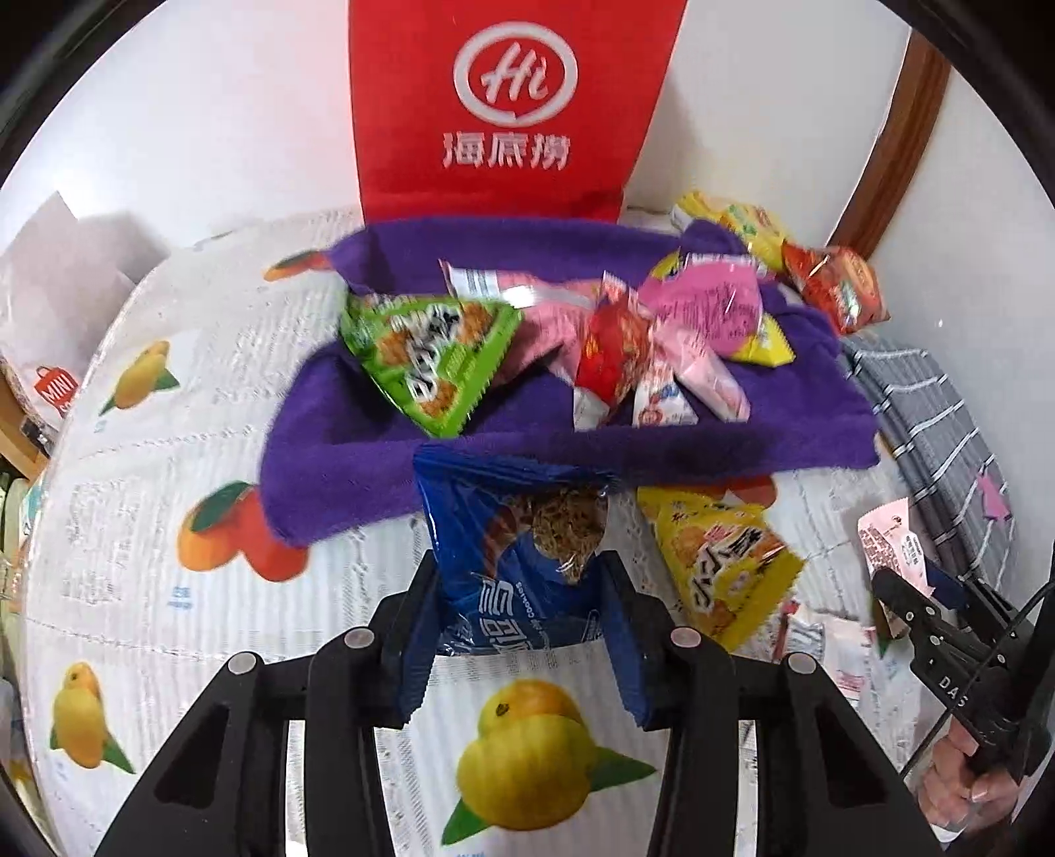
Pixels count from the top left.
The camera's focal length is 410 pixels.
Compare the depth of the green packet at (429, 356) and the blue snack packet at (520, 566); which is closer to the camera? Return JSON.

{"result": "blue snack packet"}

Give me the depth of the yellow packet at (718, 566). In inches, please. Return JSON.

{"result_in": 5.3}

What's the distance from my viewpoint to the red paper bag? In inches, please. Return JSON.

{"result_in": 8.1}

Can you tell whether the blue snack packet at (520, 566) is broader than 3 in? Return JSON.

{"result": false}

Guess how far the red packet at (612, 349) is from the lens. In inches, please. Return JSON.

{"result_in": 6.3}

If I'm looking through this camera, how far away is the purple towel? In inches, please. Return JSON.

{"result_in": 5.8}

